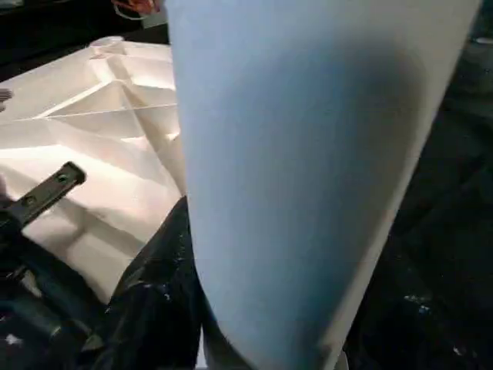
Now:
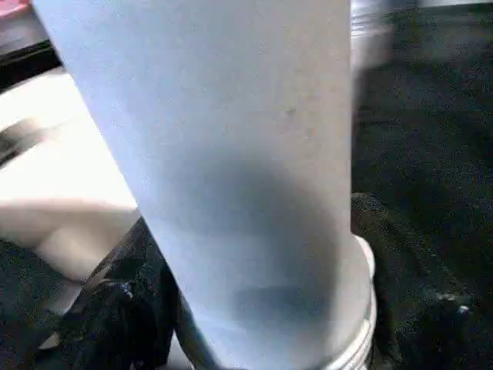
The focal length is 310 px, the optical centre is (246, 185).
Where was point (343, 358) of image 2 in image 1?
out of view
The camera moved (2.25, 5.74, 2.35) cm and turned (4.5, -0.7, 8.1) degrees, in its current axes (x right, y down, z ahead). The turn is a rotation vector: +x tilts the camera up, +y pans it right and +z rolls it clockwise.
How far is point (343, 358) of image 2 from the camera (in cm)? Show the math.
Match in image 1: out of view, so can't triangulate
Depth ≈ 7.2 cm
